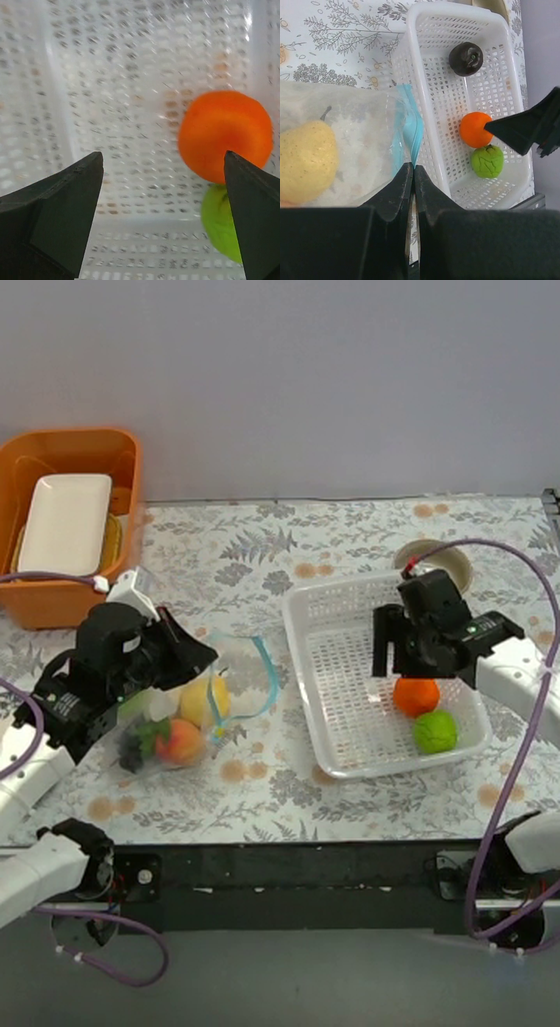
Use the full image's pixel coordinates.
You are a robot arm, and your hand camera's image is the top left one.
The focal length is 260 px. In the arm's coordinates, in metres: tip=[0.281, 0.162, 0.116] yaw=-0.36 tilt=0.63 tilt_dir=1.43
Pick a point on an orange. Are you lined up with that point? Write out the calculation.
Orange: at (224, 136)
Where the gripper would land if lowered straight down: (180, 118)
Error right in the image ≈ 0.037 m
Error up in the image ≈ 0.004 m
Image right, in the arm's axes = (cos(yaw), sin(yaw)) = (cos(-0.36), sin(-0.36)) = (0.936, -0.352)
Image up, in the arm's axes = (-sin(yaw), cos(yaw)) = (0.352, 0.936)
Move = error right × image right + error up × image up = 0.037 × (0.936, -0.352) + 0.004 × (0.352, 0.936) = (0.036, -0.009) m
Goal = tip + move = (0.281, 0.162) + (0.036, -0.009) = (0.317, 0.153) m
Distance to move = √(0.036² + (-0.009)²) = 0.037 m
Lined up (within 0.02 m)? 0.037 ≥ 0.02, so no
